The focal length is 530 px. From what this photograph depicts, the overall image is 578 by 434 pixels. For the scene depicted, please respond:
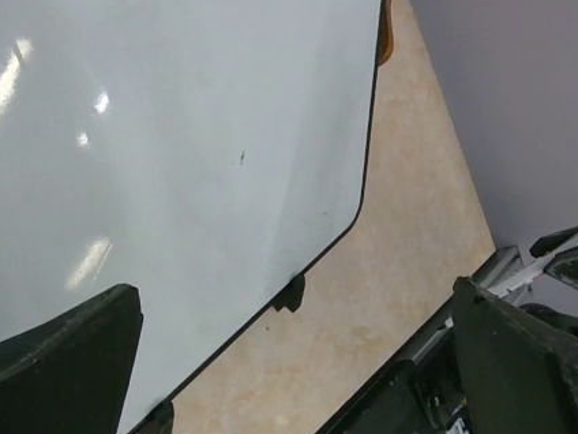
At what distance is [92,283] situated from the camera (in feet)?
0.769

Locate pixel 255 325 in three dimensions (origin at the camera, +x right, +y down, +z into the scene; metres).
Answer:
(-0.027, 0.087, 0.424)

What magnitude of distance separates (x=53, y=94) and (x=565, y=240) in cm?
29.4

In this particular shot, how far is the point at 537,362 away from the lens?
0.320ft

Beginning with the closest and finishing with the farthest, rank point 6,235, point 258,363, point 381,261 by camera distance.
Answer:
1. point 6,235
2. point 258,363
3. point 381,261

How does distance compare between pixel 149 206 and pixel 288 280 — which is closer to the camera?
pixel 149 206

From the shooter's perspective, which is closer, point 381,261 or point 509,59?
point 381,261

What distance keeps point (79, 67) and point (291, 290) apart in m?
0.263

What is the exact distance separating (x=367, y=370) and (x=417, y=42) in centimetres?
48.7

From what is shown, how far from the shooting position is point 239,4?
0.911 feet

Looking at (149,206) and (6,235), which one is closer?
(6,235)

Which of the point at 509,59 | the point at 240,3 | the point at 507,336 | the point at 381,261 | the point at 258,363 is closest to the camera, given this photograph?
the point at 507,336

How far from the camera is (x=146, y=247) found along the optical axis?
261 millimetres

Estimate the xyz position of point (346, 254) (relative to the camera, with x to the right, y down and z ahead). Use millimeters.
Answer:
(58, 38, 532)

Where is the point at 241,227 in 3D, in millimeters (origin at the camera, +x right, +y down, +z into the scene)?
(-29, 7, 335)

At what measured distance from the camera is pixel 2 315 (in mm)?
191

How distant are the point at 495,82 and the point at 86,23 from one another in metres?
0.726

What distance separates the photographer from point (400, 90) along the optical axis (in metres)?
0.696

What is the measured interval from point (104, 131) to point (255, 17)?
0.120m

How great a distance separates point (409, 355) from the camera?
0.571 metres

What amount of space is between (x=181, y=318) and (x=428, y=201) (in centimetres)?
45.6

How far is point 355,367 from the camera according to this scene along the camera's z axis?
50.3 cm

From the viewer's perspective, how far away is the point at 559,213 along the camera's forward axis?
0.794m
